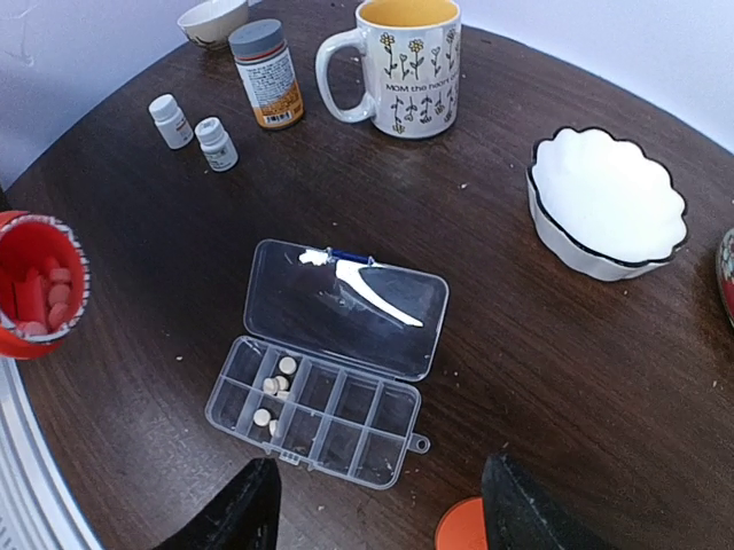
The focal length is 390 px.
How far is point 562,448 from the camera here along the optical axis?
20.7 cm

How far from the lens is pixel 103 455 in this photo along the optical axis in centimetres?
22.6

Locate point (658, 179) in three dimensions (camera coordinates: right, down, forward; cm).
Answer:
(24.0, -7.8, 25.9)

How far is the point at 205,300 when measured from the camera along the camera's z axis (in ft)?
0.939

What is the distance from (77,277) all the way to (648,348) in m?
0.331

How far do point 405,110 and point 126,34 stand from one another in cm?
57.2

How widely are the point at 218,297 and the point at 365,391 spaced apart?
0.137 m

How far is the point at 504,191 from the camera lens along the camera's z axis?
1.025 ft

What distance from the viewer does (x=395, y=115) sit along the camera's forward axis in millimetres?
325

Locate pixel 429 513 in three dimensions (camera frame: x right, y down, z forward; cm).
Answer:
(3.4, 14.3, 19.8)

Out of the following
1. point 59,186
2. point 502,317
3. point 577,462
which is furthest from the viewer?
point 59,186

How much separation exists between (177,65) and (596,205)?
0.617 metres

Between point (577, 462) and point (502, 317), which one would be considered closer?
point (577, 462)

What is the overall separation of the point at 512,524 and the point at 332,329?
19.9cm

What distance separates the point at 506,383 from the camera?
23.4cm

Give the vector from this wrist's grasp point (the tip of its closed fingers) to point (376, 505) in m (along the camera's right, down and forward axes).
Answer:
(0.001, 0.085, 0.112)

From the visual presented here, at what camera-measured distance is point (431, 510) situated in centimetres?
19.9

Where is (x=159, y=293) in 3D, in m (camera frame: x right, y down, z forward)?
(-0.179, 0.018, 0.294)

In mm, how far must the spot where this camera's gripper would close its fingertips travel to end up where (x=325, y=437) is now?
142

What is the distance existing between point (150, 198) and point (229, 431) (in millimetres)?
261

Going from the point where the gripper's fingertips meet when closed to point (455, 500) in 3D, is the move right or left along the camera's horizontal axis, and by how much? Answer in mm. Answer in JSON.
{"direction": "right", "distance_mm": 48}

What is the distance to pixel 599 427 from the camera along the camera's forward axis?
0.210 meters

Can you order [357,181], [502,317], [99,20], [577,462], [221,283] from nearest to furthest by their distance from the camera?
[577,462]
[502,317]
[221,283]
[357,181]
[99,20]

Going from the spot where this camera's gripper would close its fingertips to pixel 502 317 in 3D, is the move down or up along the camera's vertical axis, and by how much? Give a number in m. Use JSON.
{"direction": "up", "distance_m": 0.023}

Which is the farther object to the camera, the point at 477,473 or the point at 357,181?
the point at 357,181

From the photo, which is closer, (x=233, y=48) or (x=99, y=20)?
(x=233, y=48)

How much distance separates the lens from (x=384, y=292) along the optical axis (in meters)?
0.251
